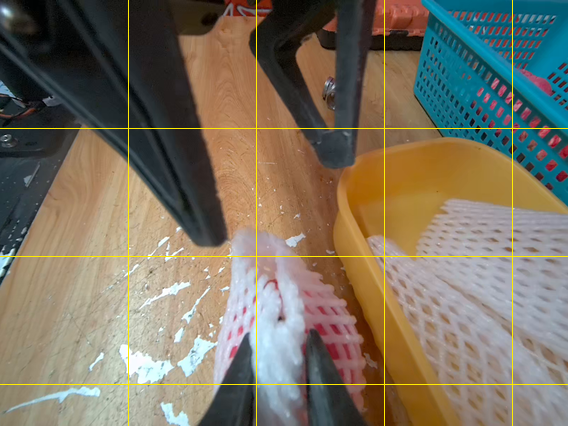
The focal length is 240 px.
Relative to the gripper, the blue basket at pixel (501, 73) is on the right.
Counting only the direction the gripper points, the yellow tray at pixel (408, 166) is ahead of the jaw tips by 14.6 cm.
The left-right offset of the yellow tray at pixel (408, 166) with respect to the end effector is 11.3 cm to the right.
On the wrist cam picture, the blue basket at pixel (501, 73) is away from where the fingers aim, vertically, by 9.3 cm up.
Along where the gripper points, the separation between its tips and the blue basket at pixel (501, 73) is 17.1 cm.
